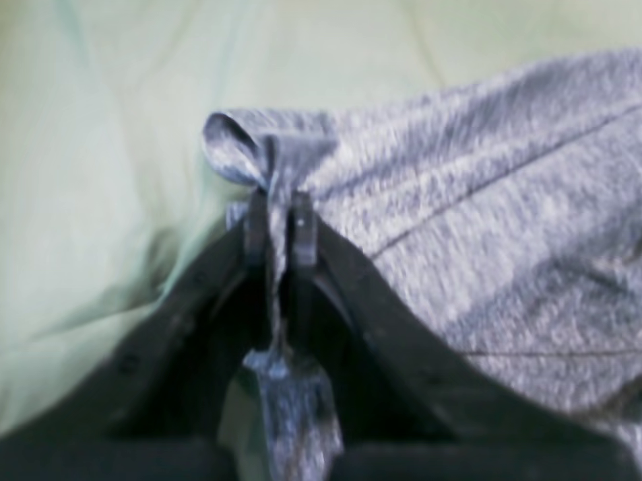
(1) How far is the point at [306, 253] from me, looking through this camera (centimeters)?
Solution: 8.9 centimeters.
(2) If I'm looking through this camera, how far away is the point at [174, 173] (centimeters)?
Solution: 16.5 centimeters.
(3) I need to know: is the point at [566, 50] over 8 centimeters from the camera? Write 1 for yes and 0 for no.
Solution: 1
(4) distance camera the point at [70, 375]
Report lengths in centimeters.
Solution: 14.7 centimeters.
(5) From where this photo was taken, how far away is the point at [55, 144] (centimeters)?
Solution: 16.8 centimeters.
